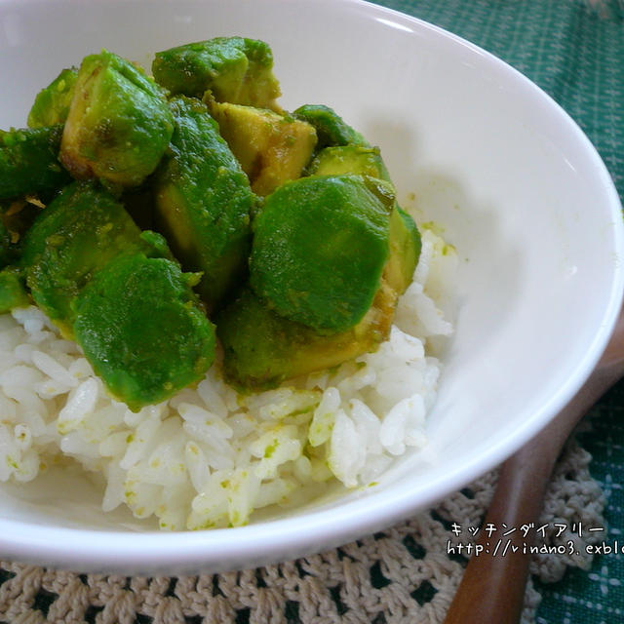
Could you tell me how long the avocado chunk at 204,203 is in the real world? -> 3.3 cm
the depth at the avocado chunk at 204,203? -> 16.1 cm
